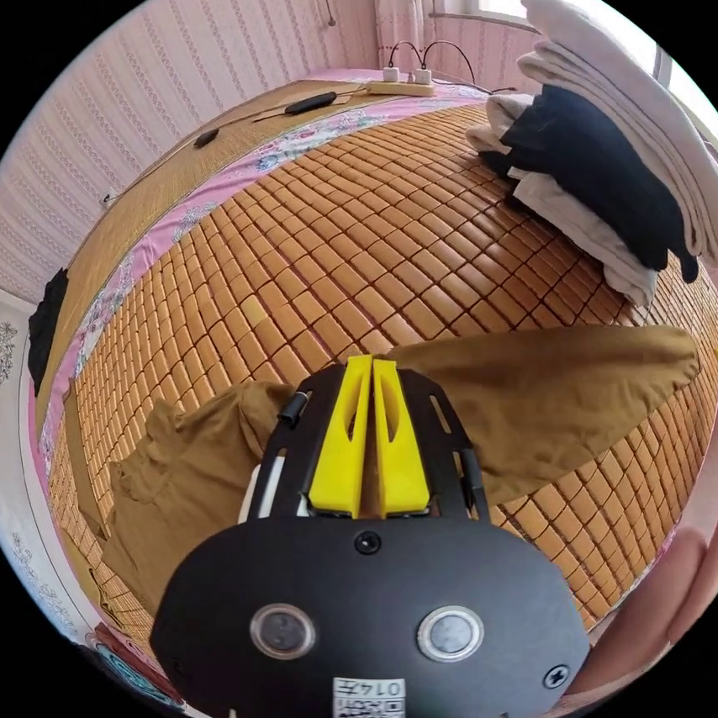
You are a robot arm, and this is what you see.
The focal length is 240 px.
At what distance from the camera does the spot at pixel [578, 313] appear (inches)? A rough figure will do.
Approximately 8 inches.
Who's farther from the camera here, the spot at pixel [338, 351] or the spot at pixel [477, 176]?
The spot at pixel [477, 176], it's more distant.
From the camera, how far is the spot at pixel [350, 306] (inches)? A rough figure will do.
It's 10 inches away.
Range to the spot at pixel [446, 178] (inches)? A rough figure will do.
Close to 12 inches.
